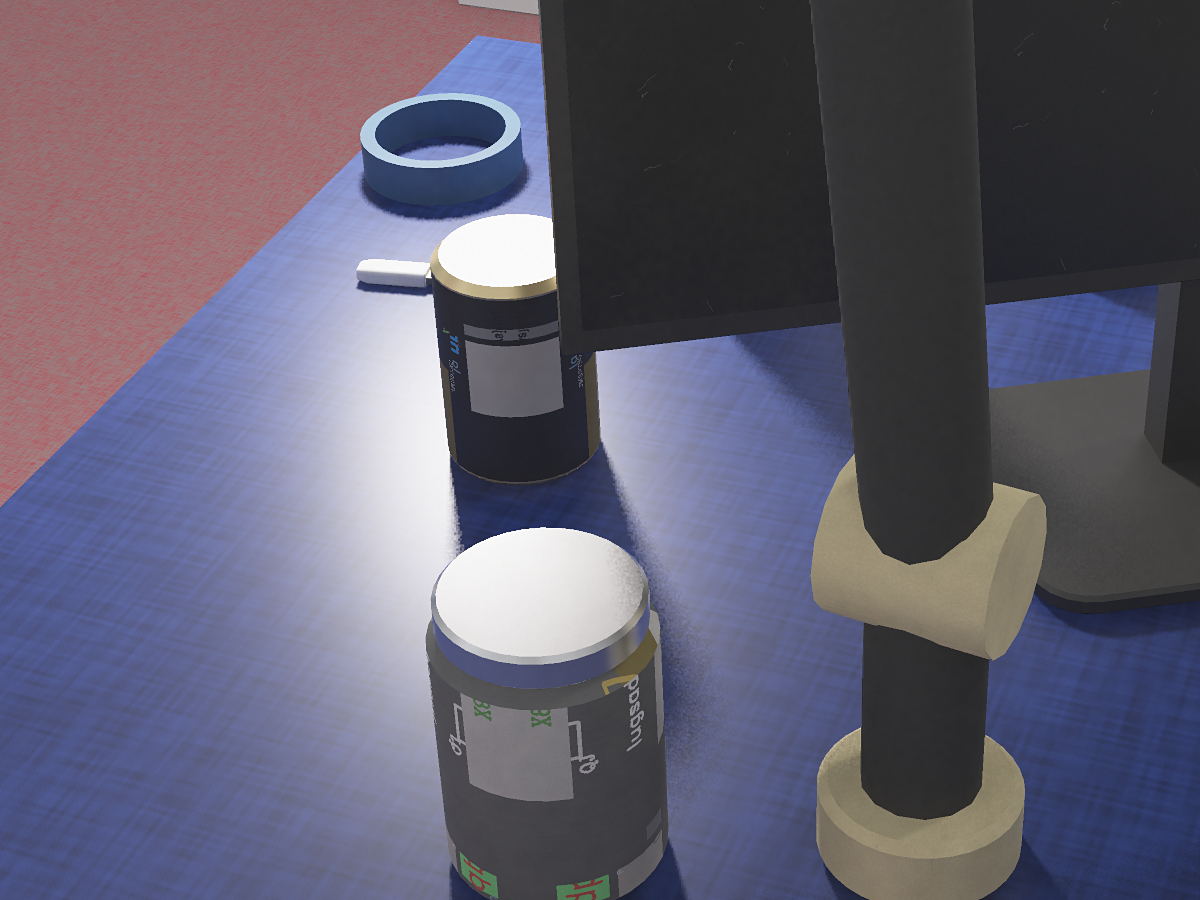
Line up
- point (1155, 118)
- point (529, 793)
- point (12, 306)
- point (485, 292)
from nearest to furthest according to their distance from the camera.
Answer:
1. point (529, 793)
2. point (1155, 118)
3. point (485, 292)
4. point (12, 306)

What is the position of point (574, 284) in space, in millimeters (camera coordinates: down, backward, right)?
(-69, -1015, -11)

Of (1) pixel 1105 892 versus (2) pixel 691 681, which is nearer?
(1) pixel 1105 892

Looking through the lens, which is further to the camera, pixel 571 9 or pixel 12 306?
pixel 12 306

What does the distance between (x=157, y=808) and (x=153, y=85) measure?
84.06 inches

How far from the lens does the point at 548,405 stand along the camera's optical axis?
44.34 inches

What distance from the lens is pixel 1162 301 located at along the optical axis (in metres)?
1.10

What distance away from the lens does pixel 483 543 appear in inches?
35.67

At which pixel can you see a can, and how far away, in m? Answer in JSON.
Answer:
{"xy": [509, 355], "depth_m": 1.107}

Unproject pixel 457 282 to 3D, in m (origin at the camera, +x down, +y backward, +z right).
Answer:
(-0.076, -1.098, -0.064)

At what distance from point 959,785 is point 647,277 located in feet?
0.84

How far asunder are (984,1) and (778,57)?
85mm

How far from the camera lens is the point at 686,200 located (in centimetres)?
100.0

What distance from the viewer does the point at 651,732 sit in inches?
35.24

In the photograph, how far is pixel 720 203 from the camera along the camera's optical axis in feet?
3.29

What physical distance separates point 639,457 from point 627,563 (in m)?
0.28

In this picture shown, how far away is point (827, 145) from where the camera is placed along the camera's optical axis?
72.5cm

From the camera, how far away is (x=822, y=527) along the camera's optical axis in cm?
85.0

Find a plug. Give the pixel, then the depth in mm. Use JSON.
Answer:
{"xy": [394, 273], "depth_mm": 1305}
